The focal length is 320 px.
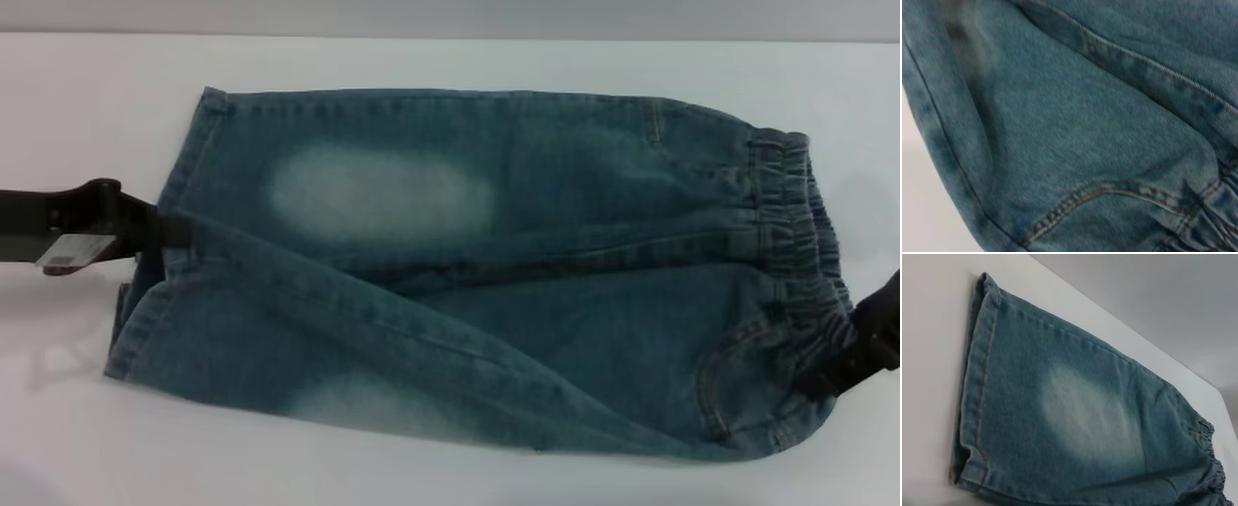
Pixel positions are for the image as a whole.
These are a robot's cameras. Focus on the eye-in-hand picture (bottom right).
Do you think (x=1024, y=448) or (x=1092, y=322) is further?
(x=1092, y=322)

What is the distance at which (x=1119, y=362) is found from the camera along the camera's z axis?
0.450m

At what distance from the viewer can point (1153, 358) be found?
56.4 cm

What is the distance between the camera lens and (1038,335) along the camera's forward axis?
332 mm

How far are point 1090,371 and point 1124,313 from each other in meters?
0.157

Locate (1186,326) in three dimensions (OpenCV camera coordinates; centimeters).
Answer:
(19.9, -9.2, 53.4)

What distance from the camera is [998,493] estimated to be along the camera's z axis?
227 mm

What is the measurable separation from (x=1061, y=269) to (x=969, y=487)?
29.2 cm

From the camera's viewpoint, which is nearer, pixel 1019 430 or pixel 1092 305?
pixel 1019 430

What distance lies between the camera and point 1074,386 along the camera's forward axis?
34.8 cm

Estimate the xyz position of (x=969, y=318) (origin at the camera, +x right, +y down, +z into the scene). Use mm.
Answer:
(-82, -54, 272)

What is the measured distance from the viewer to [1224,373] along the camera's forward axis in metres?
0.723

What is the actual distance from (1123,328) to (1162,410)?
0.141 m

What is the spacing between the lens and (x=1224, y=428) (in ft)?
2.410

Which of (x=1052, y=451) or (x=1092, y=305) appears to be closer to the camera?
(x=1052, y=451)

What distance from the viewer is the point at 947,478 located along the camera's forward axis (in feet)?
0.676

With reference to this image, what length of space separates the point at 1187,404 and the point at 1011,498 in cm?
43.5
